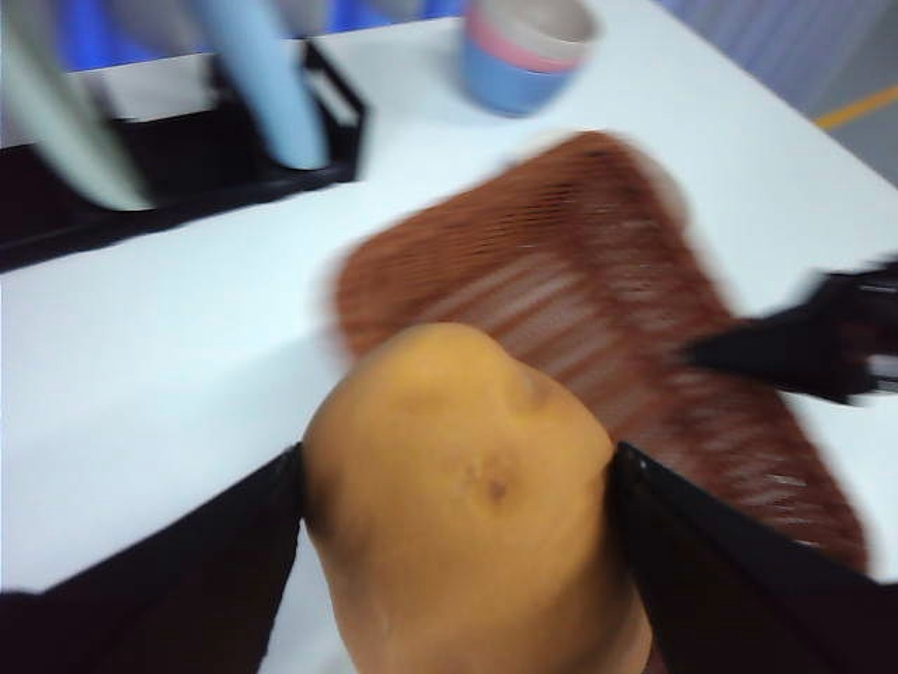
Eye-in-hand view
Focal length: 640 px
Distance the end effector must still advance to come level with the basket located at (604, 353) (millimetres)? Return JSON. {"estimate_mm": 280}
Give the lateral move that would center the gripper on the basket located at (604, 353). (in millimetres) Return JSON. Use signs: + is left. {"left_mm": -97}
How far must the fingertips go to be at the tan potato located at (469, 520) (millimetres)? Return JSON. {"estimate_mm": 28}
